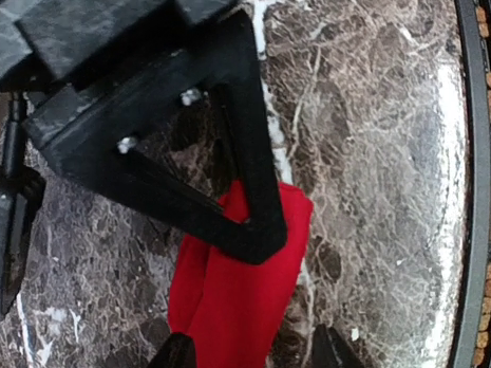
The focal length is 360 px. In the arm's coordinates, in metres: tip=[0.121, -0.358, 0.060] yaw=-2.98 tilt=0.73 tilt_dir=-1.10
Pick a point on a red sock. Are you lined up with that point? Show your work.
Red sock: pixel (234, 302)
Going straight down, the gripper lands at: (278, 320)
Offset right in the picture ≈ -0.015 m
Offset up in the picture ≈ 0.008 m
Picture right, in the arm's axes = (cos(yaw), sin(yaw)) = (cos(-2.98), sin(-2.98)) = (-0.987, -0.161)
Picture up, in the arm's axes = (-sin(yaw), cos(yaw)) = (0.161, -0.987)
Move = offset right × picture right + offset up × picture up = -0.015 × (-0.987, -0.161) + 0.008 × (0.161, -0.987) = (0.016, -0.005) m
New position = tip + move = (0.121, -0.358) + (0.016, -0.005) = (0.137, -0.363) m
Length of the move = √(0.016² + (-0.005)²) = 0.017 m
Lined up (within 0.02 m)? 0.017 < 0.02, so yes
